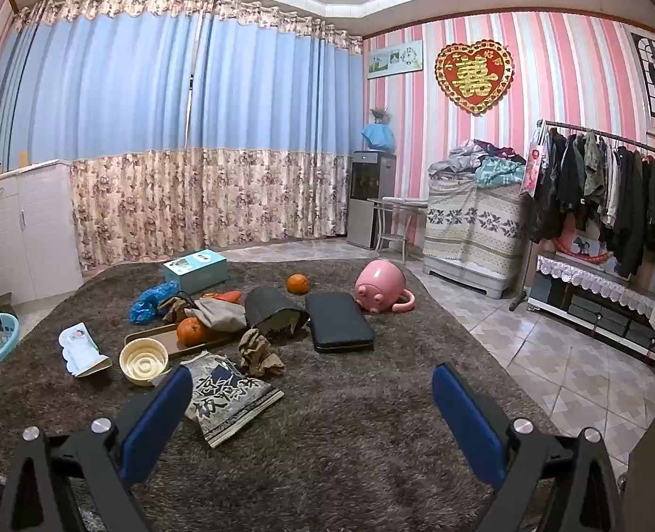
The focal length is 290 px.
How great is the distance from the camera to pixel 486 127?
2.069 m

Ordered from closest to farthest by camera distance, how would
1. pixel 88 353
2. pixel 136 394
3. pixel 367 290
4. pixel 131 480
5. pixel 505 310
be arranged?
pixel 131 480 < pixel 136 394 < pixel 88 353 < pixel 367 290 < pixel 505 310

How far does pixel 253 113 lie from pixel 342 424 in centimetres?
272.2

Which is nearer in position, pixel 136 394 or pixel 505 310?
pixel 136 394

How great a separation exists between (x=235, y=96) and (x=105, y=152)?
48.55 inches

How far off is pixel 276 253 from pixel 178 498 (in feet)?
8.240

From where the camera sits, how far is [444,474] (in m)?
0.184

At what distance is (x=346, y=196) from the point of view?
3201 millimetres

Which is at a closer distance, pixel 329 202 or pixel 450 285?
pixel 450 285

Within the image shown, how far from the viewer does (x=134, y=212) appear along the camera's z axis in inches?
77.91

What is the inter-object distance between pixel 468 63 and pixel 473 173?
126.9cm

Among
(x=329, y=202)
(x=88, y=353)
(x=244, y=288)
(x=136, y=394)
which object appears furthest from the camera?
(x=329, y=202)

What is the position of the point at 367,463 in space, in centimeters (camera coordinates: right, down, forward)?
(3.6, 16.3, 20.1)

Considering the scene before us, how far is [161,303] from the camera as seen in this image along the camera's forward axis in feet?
1.288

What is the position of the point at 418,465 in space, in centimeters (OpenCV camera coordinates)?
(8.1, 16.8, 19.7)

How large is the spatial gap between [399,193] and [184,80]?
238.0cm

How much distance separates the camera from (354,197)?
3082 mm

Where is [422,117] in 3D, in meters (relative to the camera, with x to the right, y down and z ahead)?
(0.970, -1.496, 2.555)

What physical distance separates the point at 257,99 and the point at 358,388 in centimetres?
273.8

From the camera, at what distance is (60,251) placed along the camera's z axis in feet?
4.046

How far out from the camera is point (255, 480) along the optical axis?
17.4 cm

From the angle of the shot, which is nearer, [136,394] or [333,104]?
[136,394]

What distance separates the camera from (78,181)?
1.578 meters
